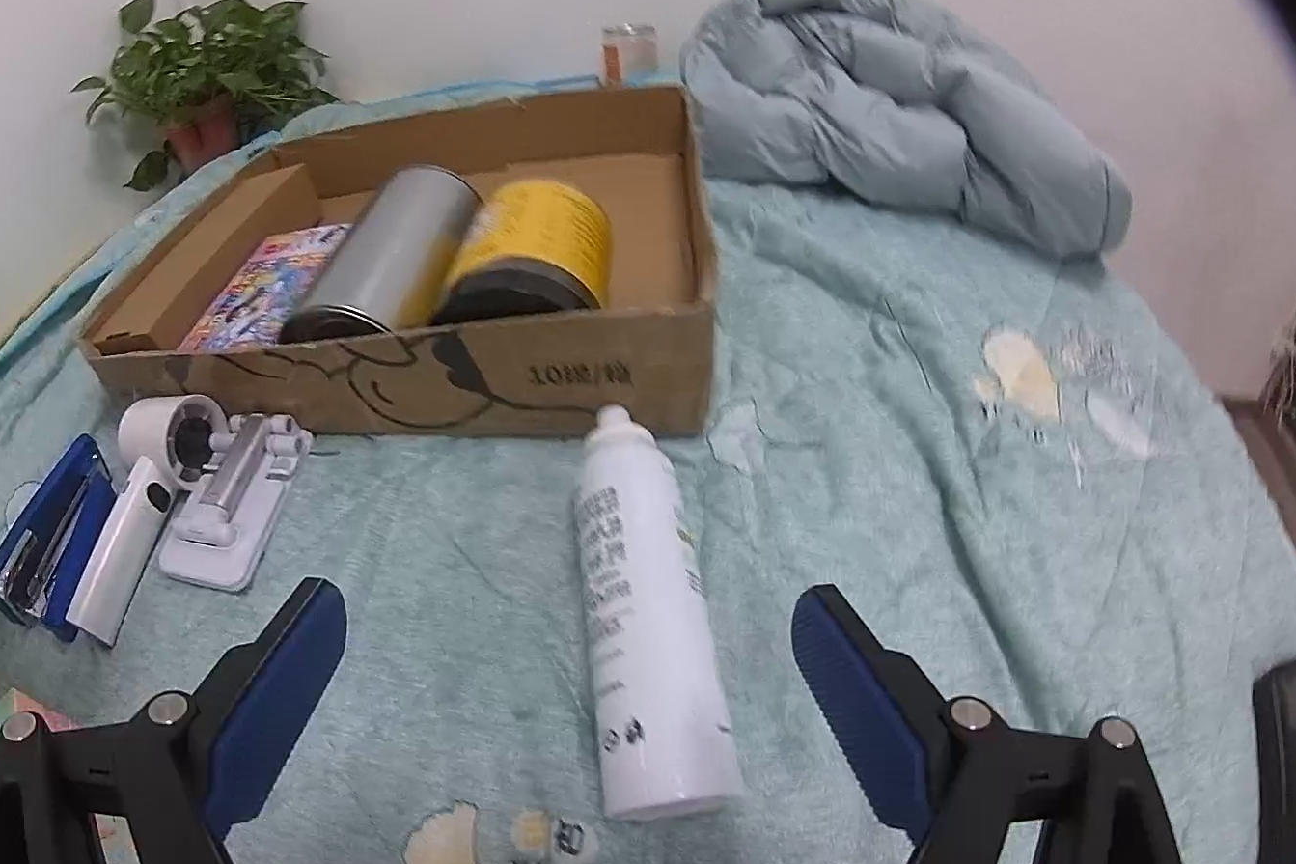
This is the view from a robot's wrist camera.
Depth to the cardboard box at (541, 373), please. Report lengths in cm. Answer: about 26.7 centimeters
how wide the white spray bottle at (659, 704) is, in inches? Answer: about 1.6 inches
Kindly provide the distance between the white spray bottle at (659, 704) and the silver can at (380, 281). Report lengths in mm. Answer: about 232 millimeters
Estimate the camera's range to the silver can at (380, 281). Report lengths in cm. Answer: about 28.5 centimeters
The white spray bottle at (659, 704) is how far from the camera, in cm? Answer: about 16.2 centimeters
